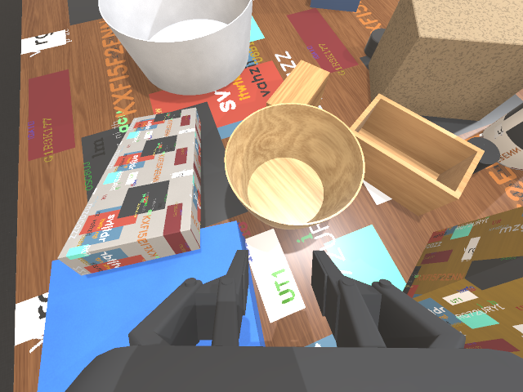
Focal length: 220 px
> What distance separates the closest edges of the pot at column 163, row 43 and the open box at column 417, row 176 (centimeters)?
about 16.7 centimeters
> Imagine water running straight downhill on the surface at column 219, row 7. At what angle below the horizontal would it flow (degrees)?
about 82 degrees
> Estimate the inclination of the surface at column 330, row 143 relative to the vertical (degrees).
about 10 degrees
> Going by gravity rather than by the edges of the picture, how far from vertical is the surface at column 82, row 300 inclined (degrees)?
about 90 degrees
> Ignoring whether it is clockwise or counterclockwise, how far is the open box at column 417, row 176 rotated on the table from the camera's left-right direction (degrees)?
about 40 degrees
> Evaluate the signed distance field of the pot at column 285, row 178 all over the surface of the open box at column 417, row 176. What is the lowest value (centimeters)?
about 1.6 centimeters
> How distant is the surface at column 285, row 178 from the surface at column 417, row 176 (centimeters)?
about 12.5 centimeters
